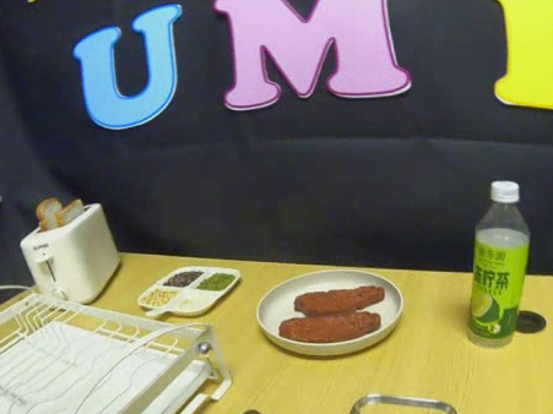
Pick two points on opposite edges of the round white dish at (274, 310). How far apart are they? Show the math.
Actual span ≈ 19.6 cm
Opposite edges: (256, 313), (401, 313)
Span in pixels = 401 − 256 = 145 px
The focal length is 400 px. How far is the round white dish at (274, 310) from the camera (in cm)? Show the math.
Depth = focal length × actual span ÷ span in pixels = 400 × 19.6 ÷ 145 = 54.1 cm
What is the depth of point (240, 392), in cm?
41.2
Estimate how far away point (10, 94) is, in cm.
78.6
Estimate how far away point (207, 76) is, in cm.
67.3
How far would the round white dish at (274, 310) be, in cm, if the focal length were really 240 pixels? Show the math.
Depth = focal length × actual span ÷ span in pixels = 240 × 19.6 ÷ 145 = 32.4 cm
